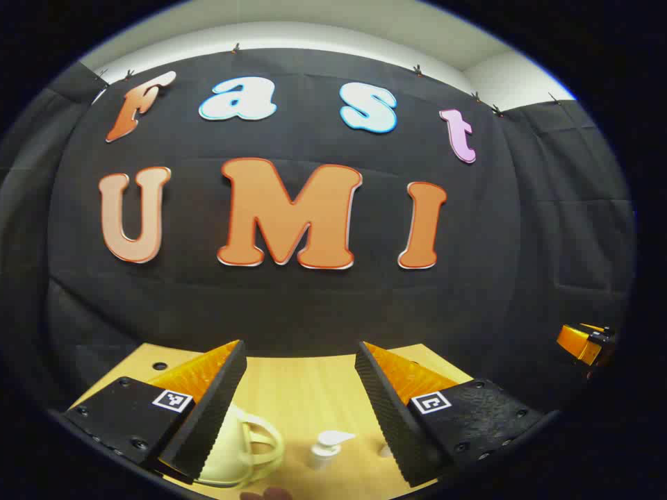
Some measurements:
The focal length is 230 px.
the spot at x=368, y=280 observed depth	22.1 inches
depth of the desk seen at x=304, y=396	19.7 inches
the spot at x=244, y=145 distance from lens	18.5 inches
